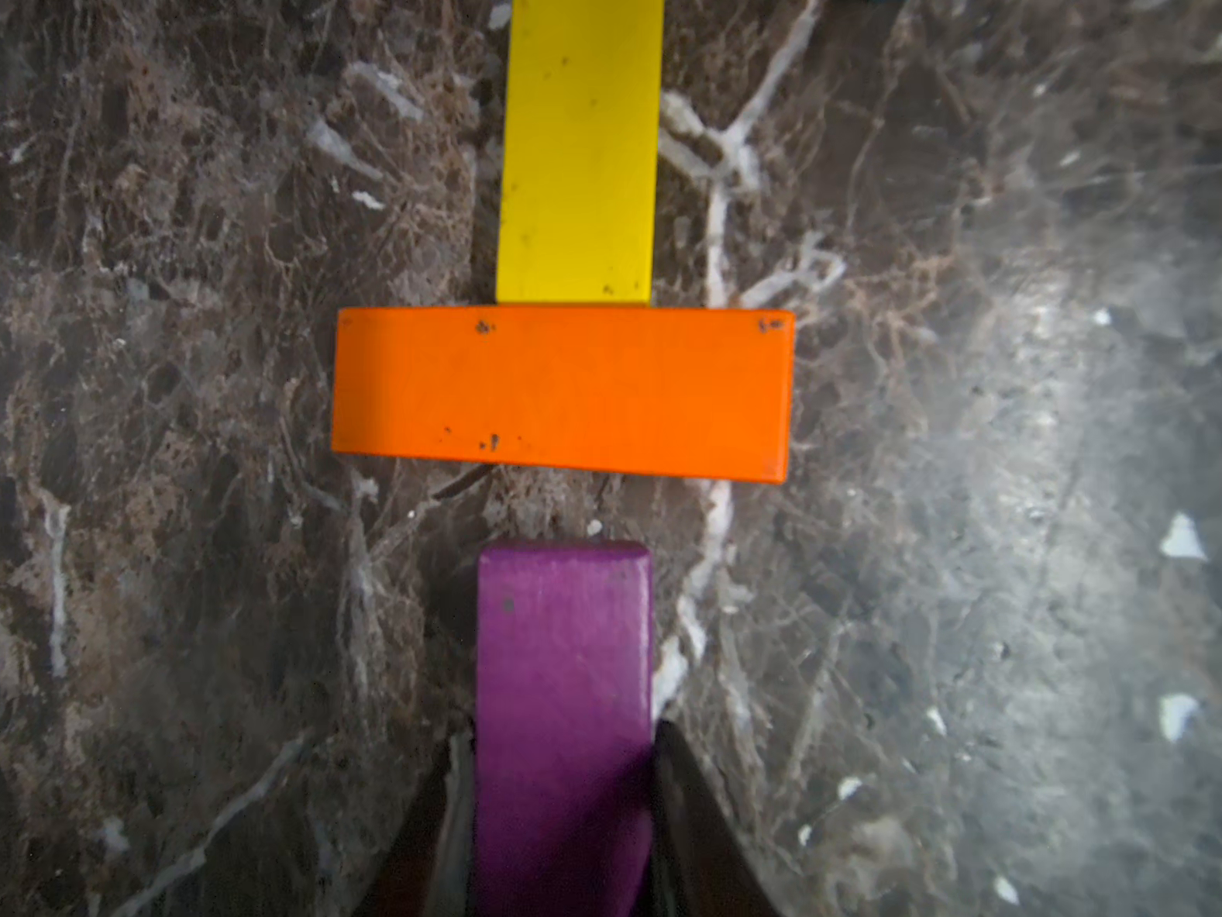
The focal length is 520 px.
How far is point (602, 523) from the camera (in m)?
0.110
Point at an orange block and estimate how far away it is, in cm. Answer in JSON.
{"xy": [559, 394], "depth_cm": 9.8}
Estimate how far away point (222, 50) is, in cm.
13.4
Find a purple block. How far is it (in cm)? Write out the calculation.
Pixel: (563, 645)
Opposite edges: (475, 736), (651, 737)
Size in pixels = √((651 − 475)² + (737 − 736)²) = 176 px
Actual size ≈ 2.9 cm
Depth = focal length × actual size ÷ size in pixels = 520 × 2.9 ÷ 176 = 8.6 cm
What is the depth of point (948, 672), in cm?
9.7
